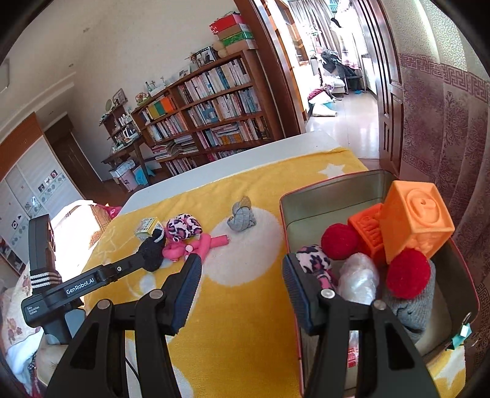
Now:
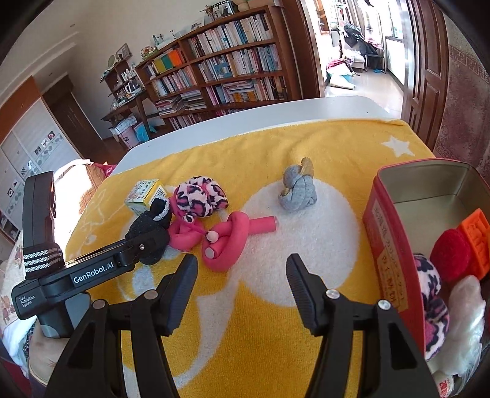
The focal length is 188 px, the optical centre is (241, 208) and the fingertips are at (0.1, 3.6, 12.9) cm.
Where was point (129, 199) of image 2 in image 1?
[137, 231]
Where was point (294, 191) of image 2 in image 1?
[236, 217]
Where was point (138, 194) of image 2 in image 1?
[143, 227]
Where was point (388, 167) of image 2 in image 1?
[290, 194]
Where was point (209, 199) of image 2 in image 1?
[188, 227]
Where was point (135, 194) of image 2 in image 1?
[141, 227]
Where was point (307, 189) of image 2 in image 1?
[244, 215]
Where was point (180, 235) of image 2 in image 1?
[171, 249]
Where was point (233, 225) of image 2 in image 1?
[201, 242]
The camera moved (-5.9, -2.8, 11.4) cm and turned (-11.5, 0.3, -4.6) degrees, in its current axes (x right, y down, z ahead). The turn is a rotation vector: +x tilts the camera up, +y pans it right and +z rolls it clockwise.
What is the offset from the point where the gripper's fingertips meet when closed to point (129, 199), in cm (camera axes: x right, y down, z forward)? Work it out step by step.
In image 1: (137, 231)
Lens distortion: too large to triangulate
Estimated depth ≈ 23.9 cm
Right of the camera ≈ -16.4 cm
Down from the camera ≈ -1.4 cm
Offset = (right, down, depth) - fingertips = (-16.4, -1.4, 23.9) - (0.1, 3.6, 12.9) = (-16.5, -5.0, 11.0) cm
Is that point where the fingertips would close? no
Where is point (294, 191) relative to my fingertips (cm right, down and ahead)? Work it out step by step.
In image 1: (236, 217)
Lens distortion: small
Corrected for the turn = (236, 217) rotated by (11.5, -0.3, 4.6) degrees = (236, 179)
Shift in x = 236 - 294 = -58 px
Pixels from centre = 236 - 241 = -5 px
Depth = (focal length · move right - pixels from centre · move ahead) / shift = (188 · (-5.9) - (-5) · 11.4) / (-58) = (-1109.2 - (-57)) / (-58) = -1052.2 / (-58) = 18.1 cm
Right of the camera ≈ 5.3 cm
Down from the camera ≈ -1.7 cm
Offset = (right, down, depth) - fingertips = (5.3, -1.7, 18.1) - (0.1, 3.6, 12.9) = (5.2, -5.3, 5.2) cm
Is that point where the fingertips would close? no
